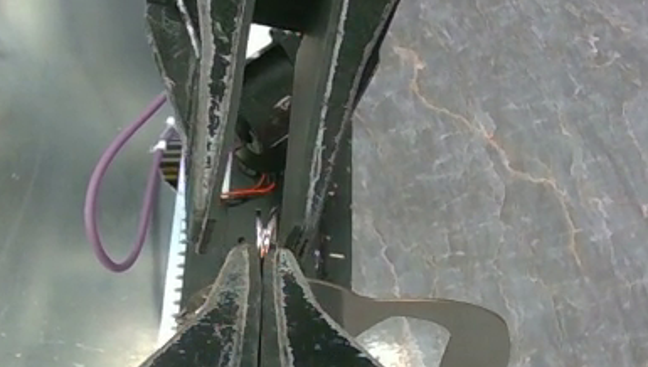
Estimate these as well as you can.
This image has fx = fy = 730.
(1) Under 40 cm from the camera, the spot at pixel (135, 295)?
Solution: No
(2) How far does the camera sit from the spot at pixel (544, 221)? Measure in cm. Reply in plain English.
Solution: Looking through the camera, the spot at pixel (544, 221) is about 61.8 cm away.
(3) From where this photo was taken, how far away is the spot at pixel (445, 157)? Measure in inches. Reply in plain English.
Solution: The range from the camera to the spot at pixel (445, 157) is 25.6 in.
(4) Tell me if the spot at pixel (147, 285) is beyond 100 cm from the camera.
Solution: No
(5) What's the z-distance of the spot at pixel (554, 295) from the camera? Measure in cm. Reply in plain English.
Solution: The camera is separated from the spot at pixel (554, 295) by 58.9 cm.
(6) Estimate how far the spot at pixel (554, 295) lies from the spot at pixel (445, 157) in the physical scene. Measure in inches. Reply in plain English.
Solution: The actual distance between the spot at pixel (445, 157) and the spot at pixel (554, 295) is close to 5.8 in.
